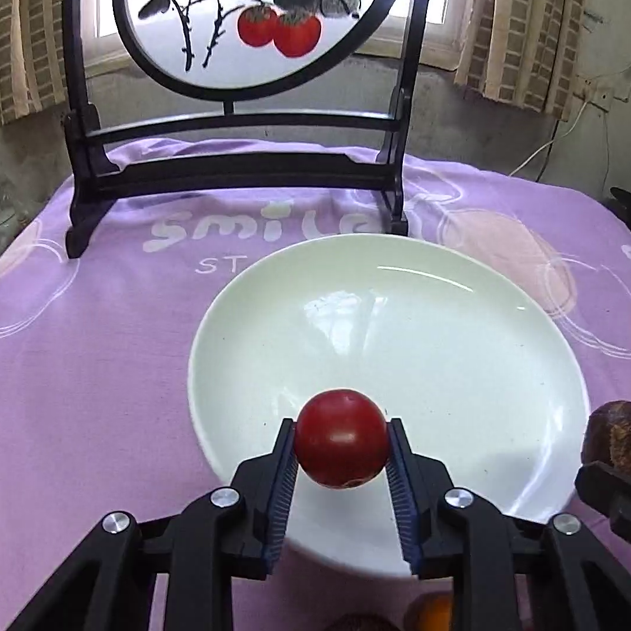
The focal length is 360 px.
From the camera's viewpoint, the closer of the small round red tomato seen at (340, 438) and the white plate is the small round red tomato.
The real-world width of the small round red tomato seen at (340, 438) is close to 1.1 inches.
